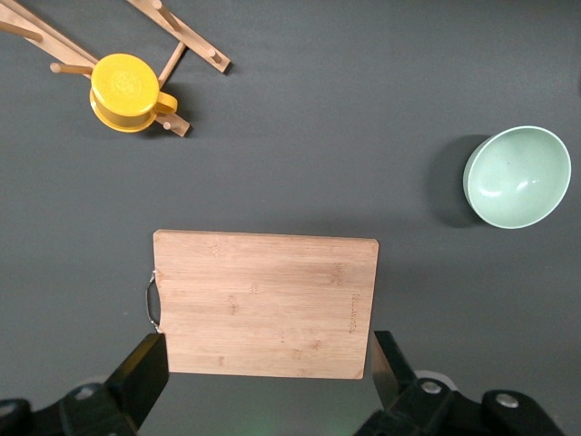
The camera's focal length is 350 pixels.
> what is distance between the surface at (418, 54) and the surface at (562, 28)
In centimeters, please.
18.8 centimeters
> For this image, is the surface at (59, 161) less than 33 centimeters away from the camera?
no
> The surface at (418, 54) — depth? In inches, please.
18.3 inches
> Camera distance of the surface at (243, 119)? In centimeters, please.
48.4 centimeters
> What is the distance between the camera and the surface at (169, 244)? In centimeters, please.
51.9 centimeters
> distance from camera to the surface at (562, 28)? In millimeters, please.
460 millimeters
